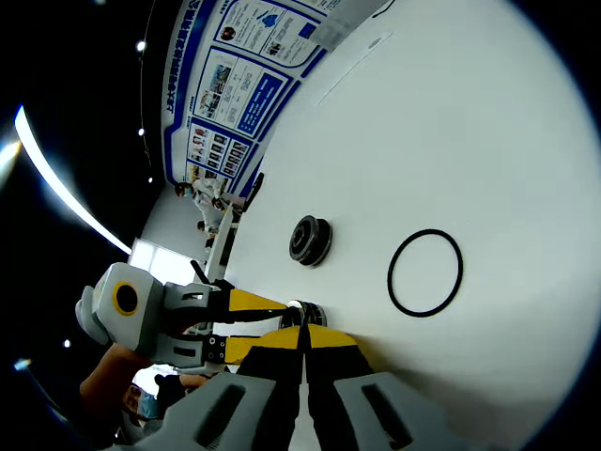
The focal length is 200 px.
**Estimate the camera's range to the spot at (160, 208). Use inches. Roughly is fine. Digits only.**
140

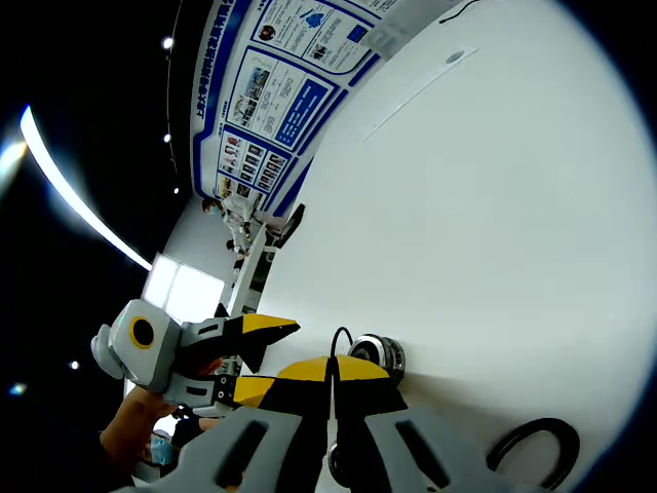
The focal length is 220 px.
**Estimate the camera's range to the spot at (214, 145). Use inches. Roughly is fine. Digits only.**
101

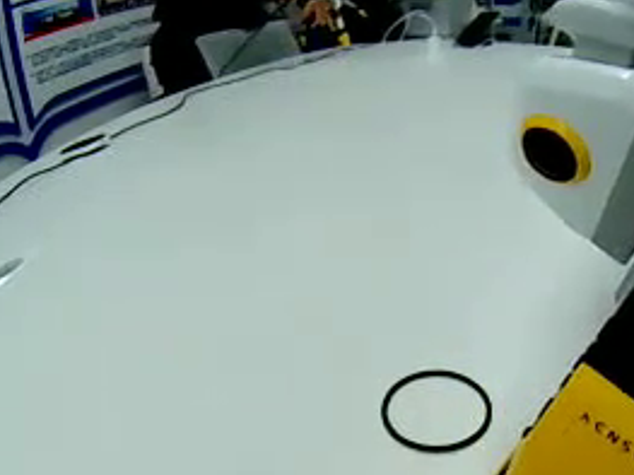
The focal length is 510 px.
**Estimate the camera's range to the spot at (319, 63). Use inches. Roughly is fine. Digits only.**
50

